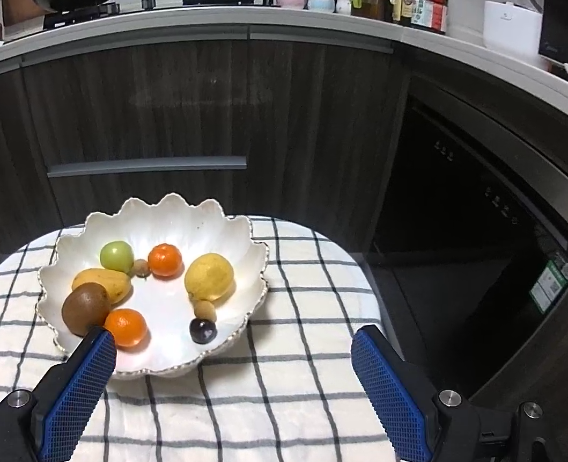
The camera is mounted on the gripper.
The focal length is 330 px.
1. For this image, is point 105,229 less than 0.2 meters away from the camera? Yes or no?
No.
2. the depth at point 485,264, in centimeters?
Around 52.0 centimeters.
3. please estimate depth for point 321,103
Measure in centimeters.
Around 78.6 centimeters.
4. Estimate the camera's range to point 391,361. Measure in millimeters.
Around 91 millimeters.
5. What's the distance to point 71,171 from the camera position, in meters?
Around 0.783 meters.
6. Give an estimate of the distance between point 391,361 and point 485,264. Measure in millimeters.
Around 546 millimeters.
